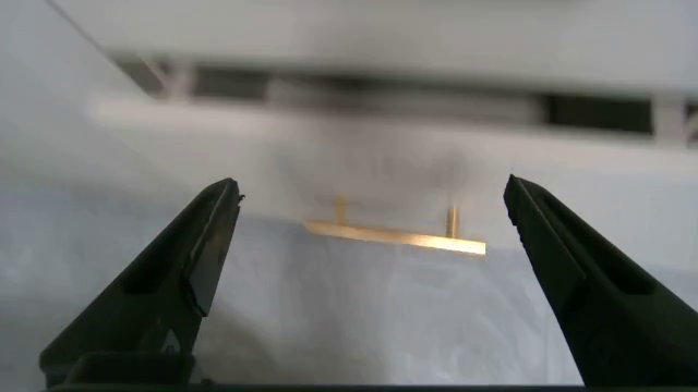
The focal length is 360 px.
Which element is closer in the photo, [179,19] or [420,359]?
[179,19]

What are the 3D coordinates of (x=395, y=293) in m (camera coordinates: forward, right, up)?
(0.688, 0.093, -0.190)

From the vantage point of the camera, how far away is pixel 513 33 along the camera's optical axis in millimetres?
175

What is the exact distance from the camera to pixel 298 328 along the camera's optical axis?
0.69 meters

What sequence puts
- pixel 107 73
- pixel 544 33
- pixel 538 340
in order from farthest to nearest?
pixel 538 340 → pixel 107 73 → pixel 544 33

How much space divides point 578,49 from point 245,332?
0.70 m

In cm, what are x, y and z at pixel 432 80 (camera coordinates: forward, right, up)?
(21.9, 5.3, 7.1)

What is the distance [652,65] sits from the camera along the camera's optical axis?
183mm

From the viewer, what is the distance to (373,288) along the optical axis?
2.282 feet

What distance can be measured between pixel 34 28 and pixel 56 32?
0.48 inches

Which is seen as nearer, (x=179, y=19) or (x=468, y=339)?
(x=179, y=19)

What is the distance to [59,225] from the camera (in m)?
0.82

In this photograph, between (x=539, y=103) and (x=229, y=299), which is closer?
(x=539, y=103)

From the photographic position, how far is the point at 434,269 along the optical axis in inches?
27.17

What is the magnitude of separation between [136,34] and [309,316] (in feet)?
1.92

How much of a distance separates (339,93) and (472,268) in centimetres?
54.3

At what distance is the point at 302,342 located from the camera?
682 millimetres

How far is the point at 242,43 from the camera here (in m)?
0.21

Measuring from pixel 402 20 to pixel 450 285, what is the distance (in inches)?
23.23

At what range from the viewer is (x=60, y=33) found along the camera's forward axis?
0.22 metres

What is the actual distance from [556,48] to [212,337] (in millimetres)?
742

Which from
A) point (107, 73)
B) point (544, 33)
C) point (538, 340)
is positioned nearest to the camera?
point (544, 33)

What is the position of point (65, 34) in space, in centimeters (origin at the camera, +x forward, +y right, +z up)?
(22.2, -17.6, 10.1)
